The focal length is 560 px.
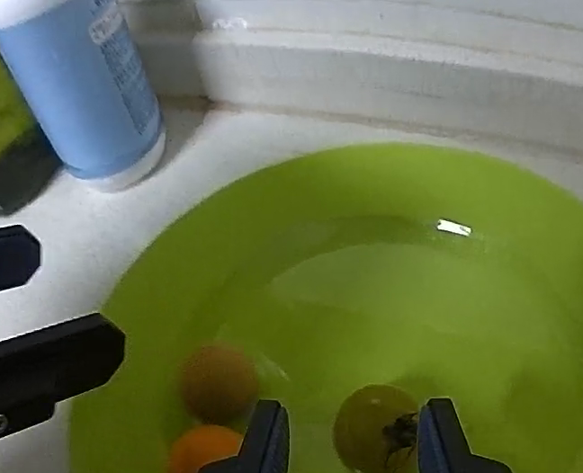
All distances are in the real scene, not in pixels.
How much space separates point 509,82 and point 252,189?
12.4 cm

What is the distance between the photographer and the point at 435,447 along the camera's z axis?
9.6 centimetres

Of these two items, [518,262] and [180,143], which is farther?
[180,143]

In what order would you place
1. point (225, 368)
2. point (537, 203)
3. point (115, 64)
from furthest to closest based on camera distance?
point (115, 64)
point (537, 203)
point (225, 368)

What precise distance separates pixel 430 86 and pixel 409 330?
0.396 ft

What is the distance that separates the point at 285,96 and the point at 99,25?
0.110 m

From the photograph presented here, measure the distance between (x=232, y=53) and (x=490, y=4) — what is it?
0.439ft

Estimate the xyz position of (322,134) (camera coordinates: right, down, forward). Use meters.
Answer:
(0.016, -0.053, 0.284)

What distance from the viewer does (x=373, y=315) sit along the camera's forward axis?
0.205 m

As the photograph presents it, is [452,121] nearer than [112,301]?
No

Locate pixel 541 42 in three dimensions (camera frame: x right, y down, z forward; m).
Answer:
(0.109, -0.089, 0.220)

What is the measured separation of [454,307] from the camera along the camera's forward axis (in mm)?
199

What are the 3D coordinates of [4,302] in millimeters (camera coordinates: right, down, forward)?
(-145, 31, 252)

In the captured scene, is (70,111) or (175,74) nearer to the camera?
(70,111)

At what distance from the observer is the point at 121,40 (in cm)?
23.7

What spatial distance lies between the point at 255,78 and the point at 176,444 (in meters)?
0.197

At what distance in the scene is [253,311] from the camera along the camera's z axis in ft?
0.706

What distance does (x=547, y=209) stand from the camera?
20.3 centimetres

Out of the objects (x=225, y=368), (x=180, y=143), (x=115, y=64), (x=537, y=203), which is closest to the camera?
(x=225, y=368)

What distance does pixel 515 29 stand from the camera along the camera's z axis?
0.728 ft

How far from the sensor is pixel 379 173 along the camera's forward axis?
0.761 feet

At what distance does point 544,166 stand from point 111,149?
0.685ft

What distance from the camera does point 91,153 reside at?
258 millimetres
